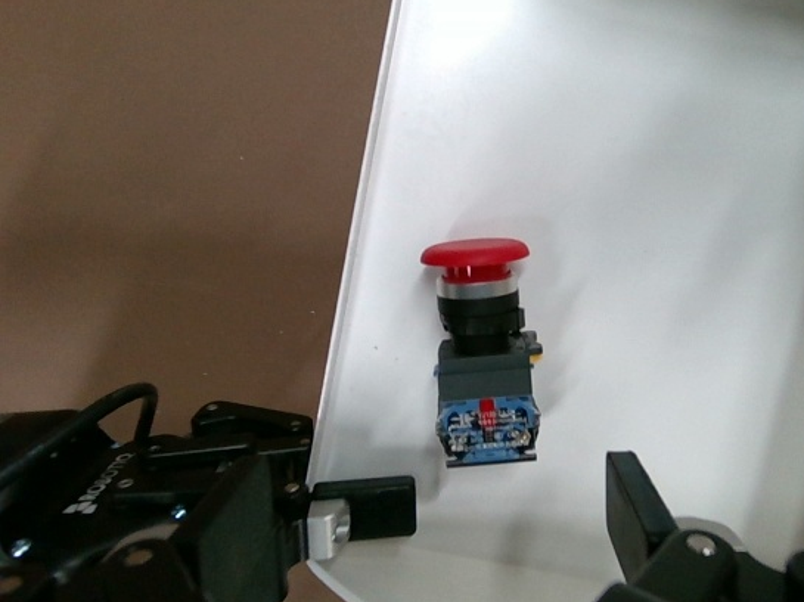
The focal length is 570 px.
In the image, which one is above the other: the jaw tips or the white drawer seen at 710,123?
the white drawer seen at 710,123
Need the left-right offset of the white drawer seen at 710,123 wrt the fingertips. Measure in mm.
right by 106 mm
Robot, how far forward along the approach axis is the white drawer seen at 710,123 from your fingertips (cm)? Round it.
approximately 8 cm
